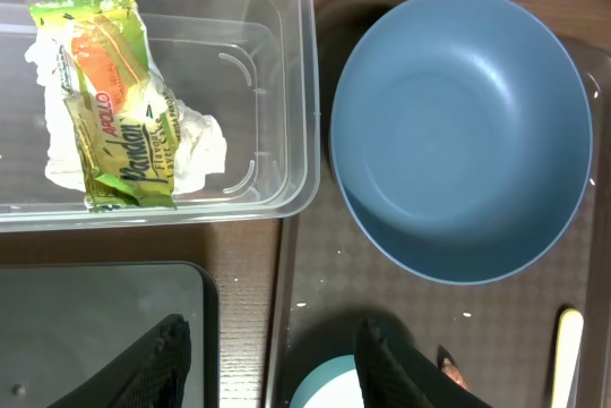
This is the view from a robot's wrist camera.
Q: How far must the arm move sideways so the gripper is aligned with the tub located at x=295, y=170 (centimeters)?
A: Around 1.3 centimeters right.
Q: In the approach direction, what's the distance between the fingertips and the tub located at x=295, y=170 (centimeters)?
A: Still 10.0 centimeters.
